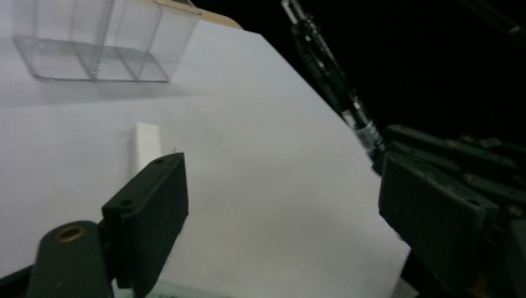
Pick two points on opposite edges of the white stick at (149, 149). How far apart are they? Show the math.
Physical span ≈ 2.1 cm
Edges: (132, 148), (161, 150)
Apparent span = √((161 − 132)² + (150 − 148)²) = 29 px
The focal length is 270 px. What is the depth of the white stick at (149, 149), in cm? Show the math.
Distance = focal length × physical span ÷ apparent span = 270 × 2.1 ÷ 29 = 19.6 cm
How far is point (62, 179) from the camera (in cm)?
17.4
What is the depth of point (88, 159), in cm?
19.4
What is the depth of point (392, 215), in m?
0.091
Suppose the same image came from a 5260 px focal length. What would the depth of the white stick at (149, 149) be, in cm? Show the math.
Distance = focal length × physical span ÷ apparent span = 5260 × 2.1 ÷ 29 = 380.9 cm
